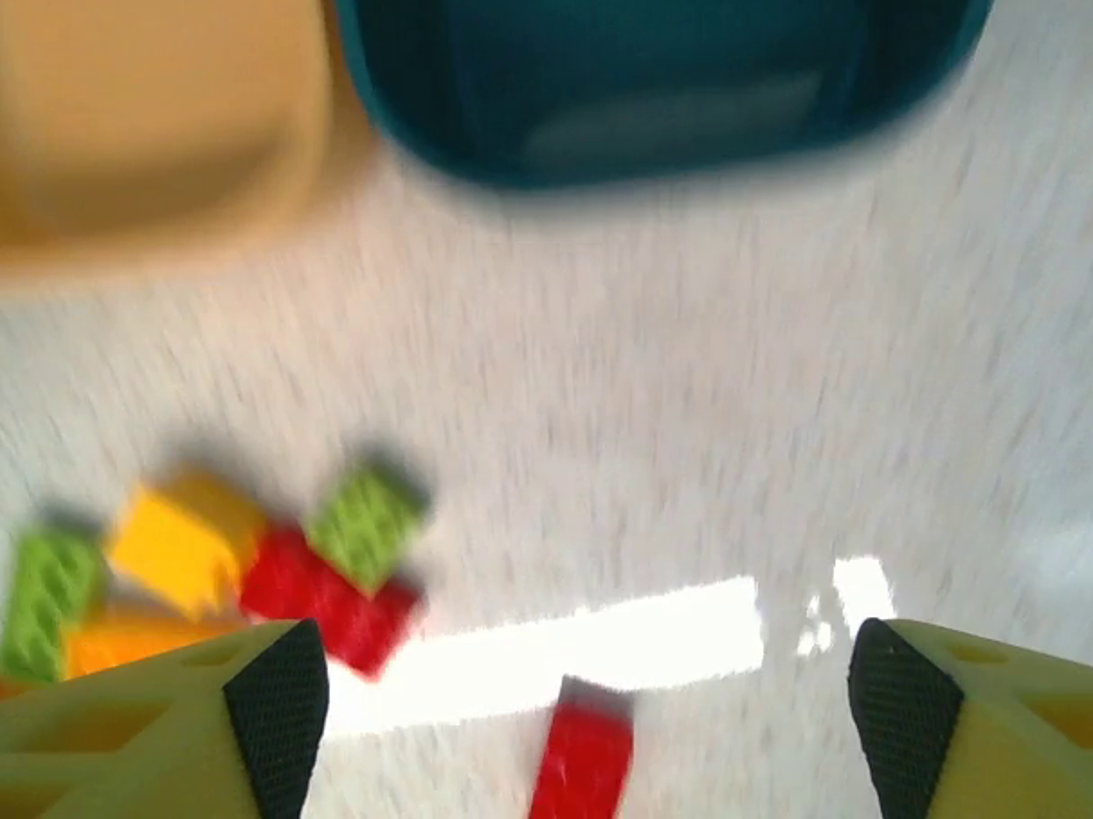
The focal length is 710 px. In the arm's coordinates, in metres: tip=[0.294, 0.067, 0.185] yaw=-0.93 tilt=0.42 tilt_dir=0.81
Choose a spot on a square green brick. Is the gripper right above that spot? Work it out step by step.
Square green brick: at (366, 526)
Spot straight below the gripper: (622, 470)
Gap right in the picture ≈ -0.090 m
Gap up in the picture ≈ -0.017 m
Picture right, in the arm's axes = (cos(yaw), sin(yaw)) = (cos(-0.93), sin(-0.93)) = (0.598, -0.802)
Picture up, in the arm's axes = (-sin(yaw), cos(yaw)) = (0.802, 0.598)
Move = gap right × picture right + gap up × picture up = -0.090 × (0.598, -0.802) + (-0.017) × (0.802, 0.598) = (-0.067, 0.062) m
Goal = tip + move = (0.294, 0.067) + (-0.067, 0.062) = (0.227, 0.129) m
Length of the move = √((-0.067)² + 0.062²) = 0.091 m
Lined up (within 0.02 m)? 0.091 ≥ 0.02, so no
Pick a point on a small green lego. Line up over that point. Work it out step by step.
Small green lego: at (58, 580)
Spot straight below the gripper: (622, 470)
Gap right in the picture ≈ -0.222 m
Gap up in the picture ≈ -0.043 m
Picture right, in the arm's axes = (cos(yaw), sin(yaw)) = (cos(-0.93), sin(-0.93)) = (0.598, -0.802)
Picture up, in the arm's axes = (-sin(yaw), cos(yaw)) = (0.802, 0.598)
Move = gap right × picture right + gap up × picture up = -0.222 × (0.598, -0.802) + (-0.043) × (0.802, 0.598) = (-0.167, 0.152) m
Goal = tip + move = (0.294, 0.067) + (-0.167, 0.152) = (0.127, 0.219) m
Length of the move = √((-0.167)² + 0.152²) = 0.226 m
Already lined up (within 0.02 m)? 0.226 ≥ 0.02, so no
